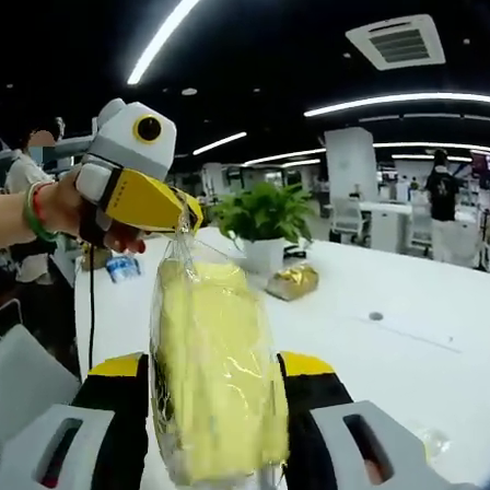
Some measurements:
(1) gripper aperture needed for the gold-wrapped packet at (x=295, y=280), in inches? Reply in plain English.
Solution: The gold-wrapped packet at (x=295, y=280): about 3.2 inches.
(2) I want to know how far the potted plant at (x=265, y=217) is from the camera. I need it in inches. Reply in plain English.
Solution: Around 27.6 inches.
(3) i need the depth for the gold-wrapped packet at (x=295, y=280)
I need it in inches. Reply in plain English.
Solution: It's about 23.4 inches away.
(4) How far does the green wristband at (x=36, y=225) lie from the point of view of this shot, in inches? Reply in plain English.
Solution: Approximately 8.0 inches.
